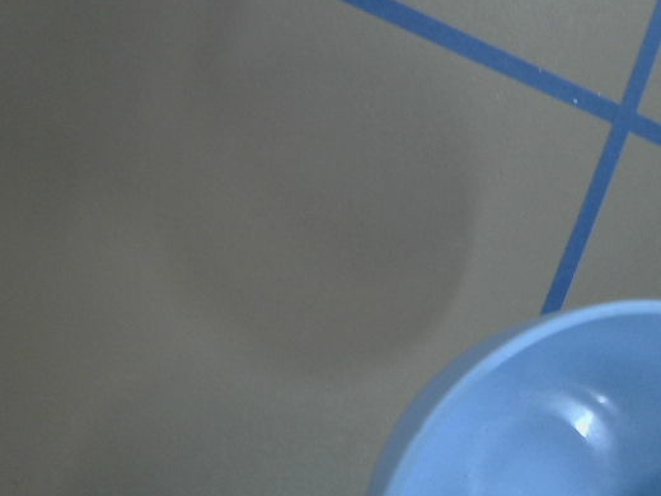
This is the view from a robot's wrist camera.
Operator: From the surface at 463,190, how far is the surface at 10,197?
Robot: 194 mm
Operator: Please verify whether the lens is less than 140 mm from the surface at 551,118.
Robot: no
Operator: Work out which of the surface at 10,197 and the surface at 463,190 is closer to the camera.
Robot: the surface at 10,197
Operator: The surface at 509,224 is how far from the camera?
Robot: 281 mm
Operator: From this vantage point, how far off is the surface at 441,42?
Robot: 263 mm
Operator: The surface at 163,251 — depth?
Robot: 248 mm
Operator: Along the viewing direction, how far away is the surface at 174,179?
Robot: 245 mm
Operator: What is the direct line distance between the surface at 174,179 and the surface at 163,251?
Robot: 31 mm
